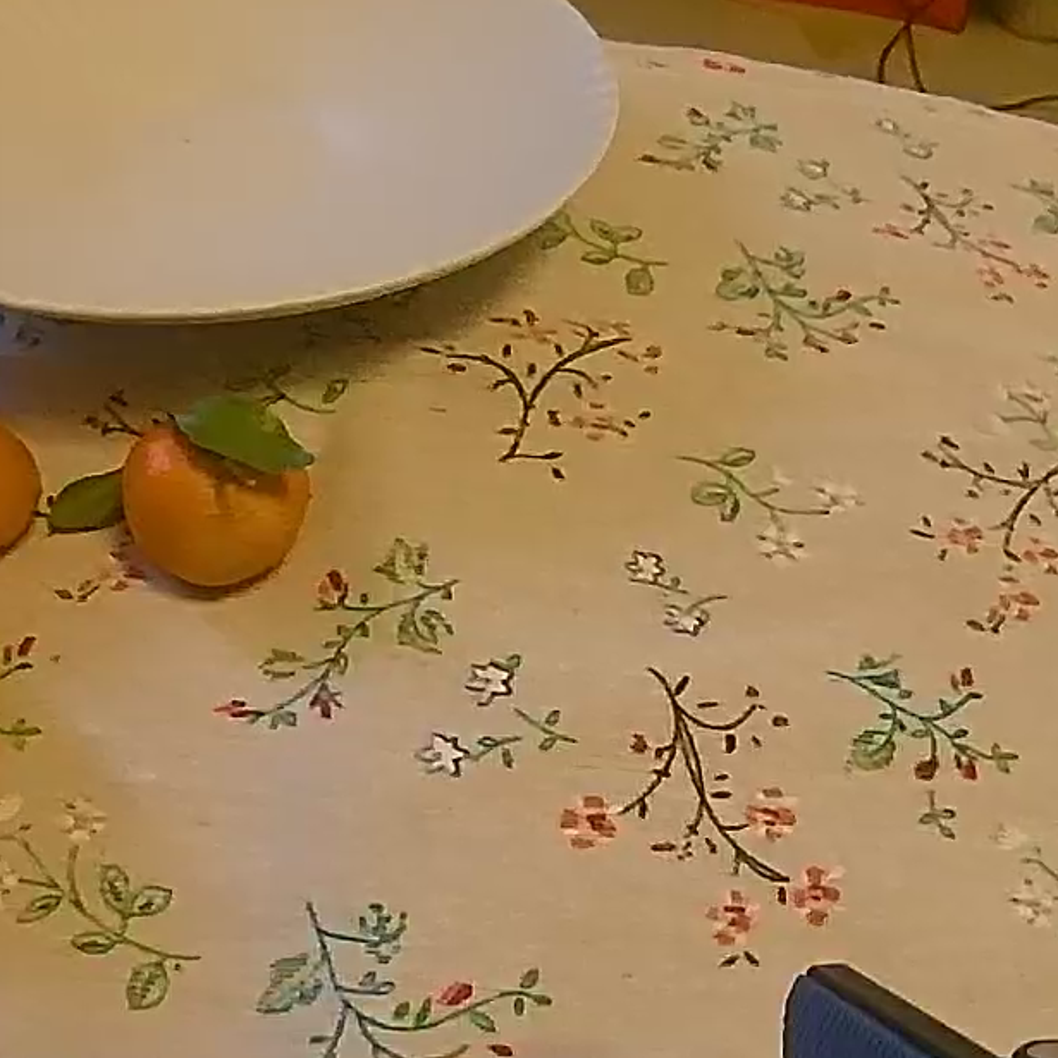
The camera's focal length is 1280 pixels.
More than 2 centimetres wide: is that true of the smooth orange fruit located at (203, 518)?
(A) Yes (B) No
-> A
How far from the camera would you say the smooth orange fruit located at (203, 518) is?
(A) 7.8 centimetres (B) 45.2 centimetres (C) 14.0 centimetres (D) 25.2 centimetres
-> D
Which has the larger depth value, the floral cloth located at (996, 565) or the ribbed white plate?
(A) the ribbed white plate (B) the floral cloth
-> A
